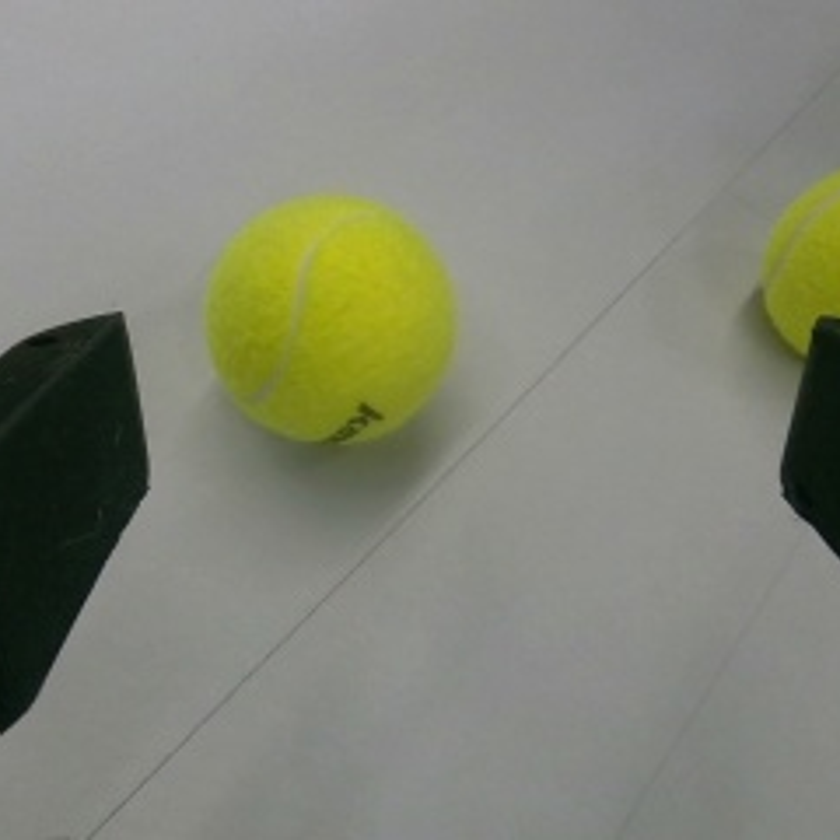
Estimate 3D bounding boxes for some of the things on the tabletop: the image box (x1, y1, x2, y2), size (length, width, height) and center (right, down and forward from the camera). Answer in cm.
1. yellow tennis ball: [203, 196, 455, 444], [6.1, 4.9, 6.4], [-2.3, -1.7, 20.2] cm

